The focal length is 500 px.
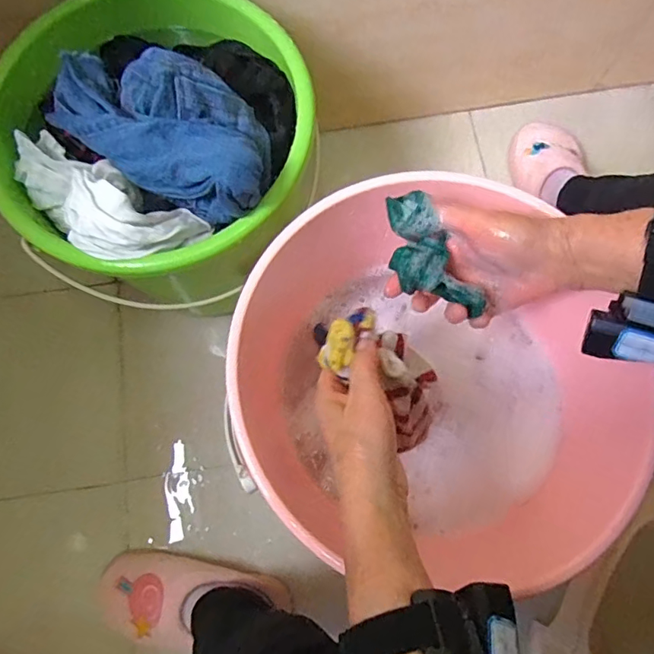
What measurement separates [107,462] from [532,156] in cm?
76.8

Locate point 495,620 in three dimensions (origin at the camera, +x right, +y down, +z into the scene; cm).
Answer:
(10.0, 17.4, 29.5)

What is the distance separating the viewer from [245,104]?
48.7 centimetres

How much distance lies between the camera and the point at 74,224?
1.439ft

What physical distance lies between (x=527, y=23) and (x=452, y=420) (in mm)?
552

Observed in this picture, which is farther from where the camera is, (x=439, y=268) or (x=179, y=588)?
(x=179, y=588)

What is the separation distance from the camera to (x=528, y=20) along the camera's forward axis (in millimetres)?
669

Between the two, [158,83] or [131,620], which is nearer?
[158,83]

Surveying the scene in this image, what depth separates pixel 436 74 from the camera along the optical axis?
2.400ft

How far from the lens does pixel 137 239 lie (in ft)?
1.435

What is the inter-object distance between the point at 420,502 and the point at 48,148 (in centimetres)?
52.9

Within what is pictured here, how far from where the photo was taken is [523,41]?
70.2 centimetres

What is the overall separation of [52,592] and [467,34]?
919mm

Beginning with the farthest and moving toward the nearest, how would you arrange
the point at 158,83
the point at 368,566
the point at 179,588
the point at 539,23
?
the point at 539,23 > the point at 179,588 > the point at 158,83 > the point at 368,566

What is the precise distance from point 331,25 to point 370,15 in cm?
5.1

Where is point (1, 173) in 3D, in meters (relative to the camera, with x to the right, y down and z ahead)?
(-0.327, -0.155, 0.500)

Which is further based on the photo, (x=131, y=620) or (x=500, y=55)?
(x=500, y=55)

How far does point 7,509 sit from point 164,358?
0.964 ft

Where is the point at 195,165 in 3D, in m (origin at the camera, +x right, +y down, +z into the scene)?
(-0.112, -0.137, 0.420)

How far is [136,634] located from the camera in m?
0.621

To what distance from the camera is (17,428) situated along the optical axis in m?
0.734

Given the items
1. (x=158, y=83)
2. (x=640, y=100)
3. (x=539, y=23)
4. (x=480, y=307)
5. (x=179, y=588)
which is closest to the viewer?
(x=480, y=307)

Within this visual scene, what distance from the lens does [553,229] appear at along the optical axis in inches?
13.56
